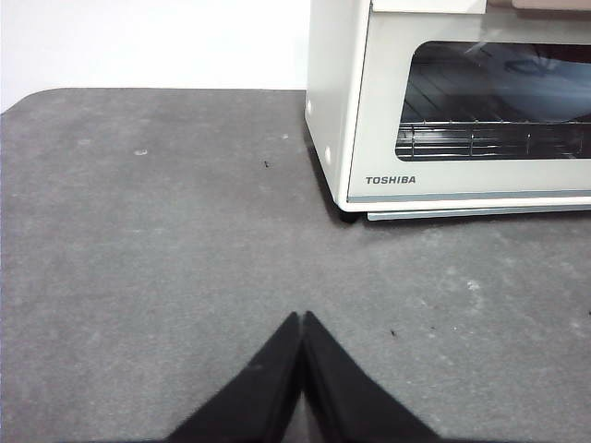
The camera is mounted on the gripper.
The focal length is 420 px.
**How big is the sideways gap from the hand to the cream-white oven near 448,142, and which way (cm)? Round it. Tell me briefly.**
11 centimeters right or so.

**Distance from the jaw tips to the cream-white oven near 448,142 along the approach axis (cm)? Round it. Tell me briefly.**
22 centimeters from the fingertips.

**In the camera's picture, would you move the gripper up or down to point at the cream-white oven near 448,142? Tell me briefly.**
In the picture, up.

